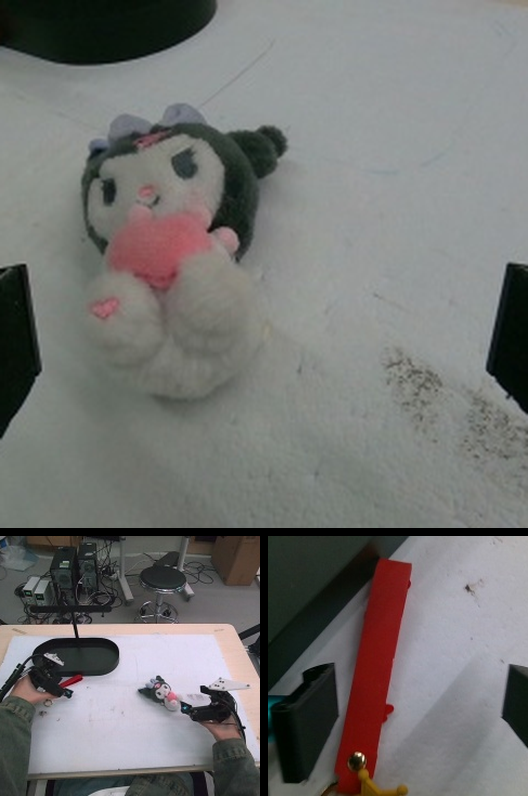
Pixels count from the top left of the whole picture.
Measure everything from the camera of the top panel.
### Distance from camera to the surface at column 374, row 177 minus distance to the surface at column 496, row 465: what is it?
8.2 centimetres.

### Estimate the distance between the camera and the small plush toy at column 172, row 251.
13.0 centimetres.

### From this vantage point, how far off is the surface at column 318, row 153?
24.1 centimetres.

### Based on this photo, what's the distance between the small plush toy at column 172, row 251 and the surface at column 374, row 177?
12.9 centimetres.

